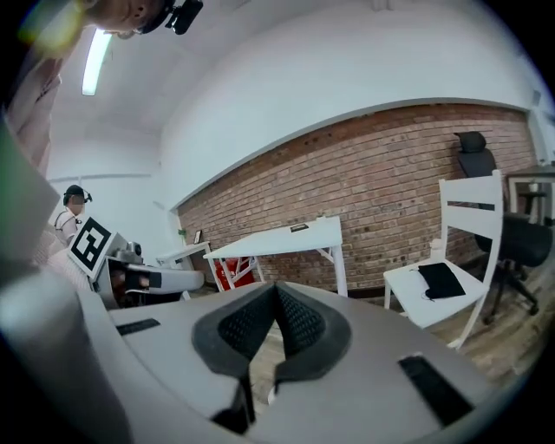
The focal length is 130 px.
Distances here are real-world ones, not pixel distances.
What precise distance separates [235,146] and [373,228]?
1332 mm

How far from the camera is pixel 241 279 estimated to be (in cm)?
122.6

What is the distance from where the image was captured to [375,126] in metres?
0.696

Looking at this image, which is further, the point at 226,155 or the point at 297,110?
the point at 226,155

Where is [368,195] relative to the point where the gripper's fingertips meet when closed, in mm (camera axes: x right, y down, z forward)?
(642, -219, 708)

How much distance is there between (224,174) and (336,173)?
108.1 centimetres

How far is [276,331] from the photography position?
0.826 metres

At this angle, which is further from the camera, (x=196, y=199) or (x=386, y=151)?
(x=196, y=199)

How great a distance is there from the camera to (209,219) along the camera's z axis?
1.567 meters

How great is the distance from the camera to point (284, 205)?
3.638ft

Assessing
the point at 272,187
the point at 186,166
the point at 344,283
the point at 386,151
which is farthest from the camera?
the point at 186,166

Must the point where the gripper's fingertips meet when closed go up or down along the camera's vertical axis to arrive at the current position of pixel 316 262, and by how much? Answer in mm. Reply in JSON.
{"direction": "down", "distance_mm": 317}

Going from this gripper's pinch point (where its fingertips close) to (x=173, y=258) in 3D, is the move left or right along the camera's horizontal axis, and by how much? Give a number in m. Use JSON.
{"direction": "left", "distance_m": 1.144}

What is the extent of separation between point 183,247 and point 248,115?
192.9 centimetres

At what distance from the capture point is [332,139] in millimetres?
852

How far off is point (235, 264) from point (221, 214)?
1.973 feet

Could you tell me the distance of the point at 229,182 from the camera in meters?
1.334

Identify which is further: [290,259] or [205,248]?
[205,248]

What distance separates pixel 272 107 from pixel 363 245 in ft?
4.245

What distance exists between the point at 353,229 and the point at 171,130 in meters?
2.945

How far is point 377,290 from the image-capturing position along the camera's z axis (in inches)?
33.06

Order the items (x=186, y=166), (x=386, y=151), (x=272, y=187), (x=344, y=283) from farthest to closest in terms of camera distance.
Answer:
(x=186, y=166) → (x=272, y=187) → (x=386, y=151) → (x=344, y=283)

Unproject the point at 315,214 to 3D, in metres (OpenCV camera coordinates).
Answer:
(0.288, -0.034, 1.004)

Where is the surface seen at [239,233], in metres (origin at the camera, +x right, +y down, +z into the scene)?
(-0.419, 0.160, 1.369)

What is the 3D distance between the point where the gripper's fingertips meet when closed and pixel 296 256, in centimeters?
106.9

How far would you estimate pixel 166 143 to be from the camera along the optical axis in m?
1.688

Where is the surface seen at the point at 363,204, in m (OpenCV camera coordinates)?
(0.610, -0.105, 0.837)
